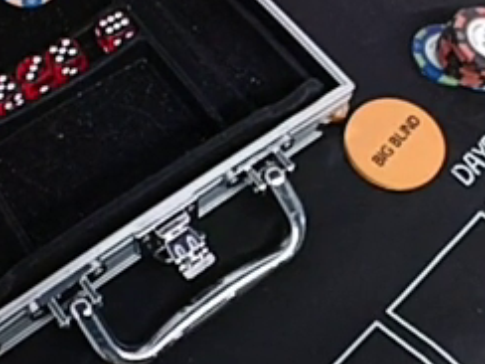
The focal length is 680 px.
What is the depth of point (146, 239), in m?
0.261
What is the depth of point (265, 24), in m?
0.305
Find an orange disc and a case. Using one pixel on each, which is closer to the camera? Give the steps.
Orange disc: pixel (396, 148), depth ~ 31.6 cm
Case: pixel (100, 180), depth ~ 28.5 cm
Comparison: 28.5 < 31.6
Closer to the camera: case
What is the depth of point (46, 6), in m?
0.318
